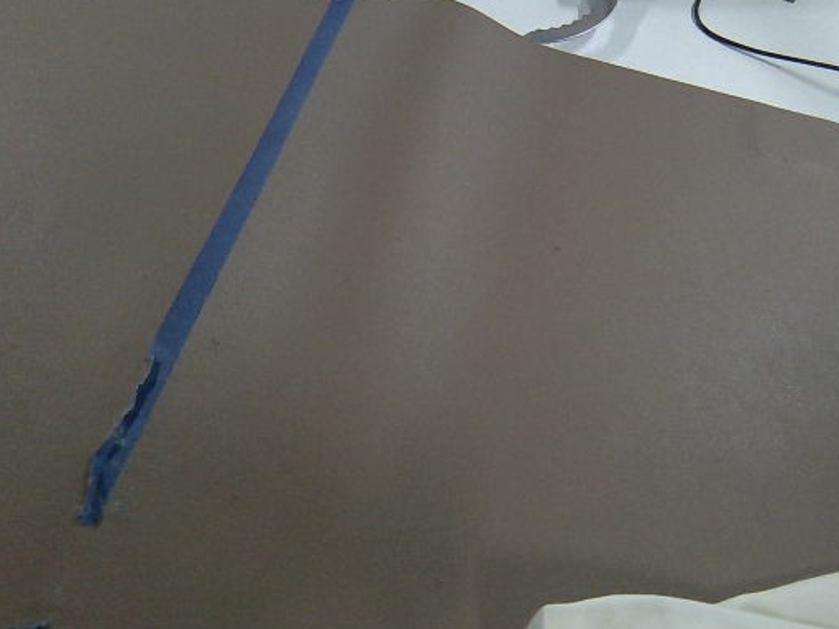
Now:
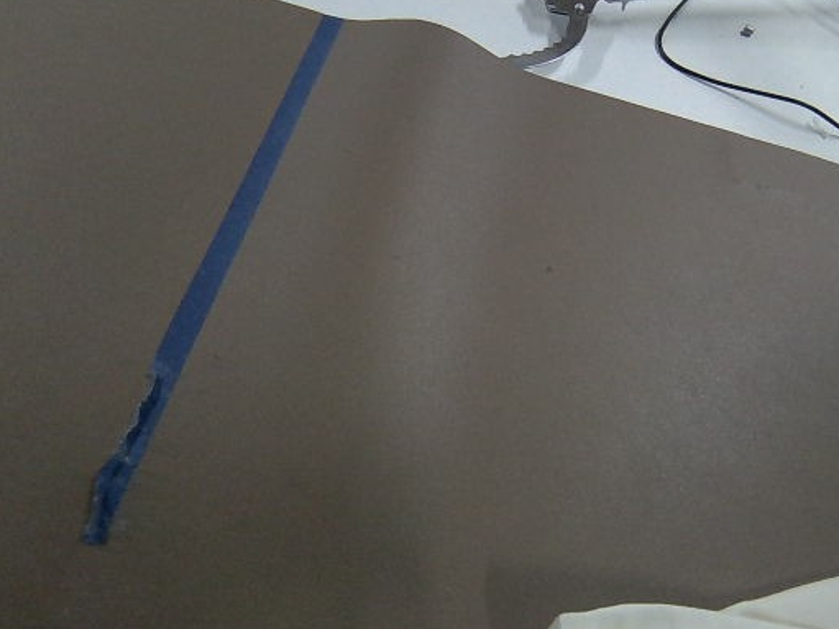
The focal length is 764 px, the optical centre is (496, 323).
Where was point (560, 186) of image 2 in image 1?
[572, 163]
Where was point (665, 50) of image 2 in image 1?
[702, 19]
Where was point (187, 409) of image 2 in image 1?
[184, 393]
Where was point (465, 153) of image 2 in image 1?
[474, 131]
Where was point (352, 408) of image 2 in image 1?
[347, 391]
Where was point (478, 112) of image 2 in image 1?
[489, 88]
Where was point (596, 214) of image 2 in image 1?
[609, 191]
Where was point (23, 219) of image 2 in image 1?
[31, 206]
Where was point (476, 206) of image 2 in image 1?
[483, 185]
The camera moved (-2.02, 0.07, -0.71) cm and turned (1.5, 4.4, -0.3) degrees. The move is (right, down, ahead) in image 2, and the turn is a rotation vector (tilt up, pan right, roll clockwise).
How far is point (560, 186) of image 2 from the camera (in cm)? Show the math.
Match in image 1: (572, 163)
Lens distortion: small
Corrected for the turn = (572, 163) rotated by (-1.5, -4.4, 0.3) degrees = (514, 185)
Disparity in x = 514 - 560 = -46 px
Pixels from centre = 514 - 496 = 18 px
Depth = (focal length * move right - pixels from centre * move ahead) / disparity = (764 * (-2.02) - 18 * (-0.71)) / (-46) = (-1543.28 - (-12.78)) / (-46) = -1530.5 / (-46) = 33.3 cm
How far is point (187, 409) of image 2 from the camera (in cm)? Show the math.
Match in image 1: (184, 393)
Lens distortion: small
Corrected for the turn = (184, 393) rotated by (-1.5, -4.4, 0.3) degrees = (112, 414)
Disparity in x = 112 - 187 = -75 px
Pixels from centre = 112 - 496 = -384 px
Depth = (focal length * move right - pixels from centre * move ahead) / disparity = (764 * (-2.02) - (-384) * (-0.71)) / (-75) = (-1543.28 - 272.64) / (-75) = -1815.92 / (-75) = 24.2 cm
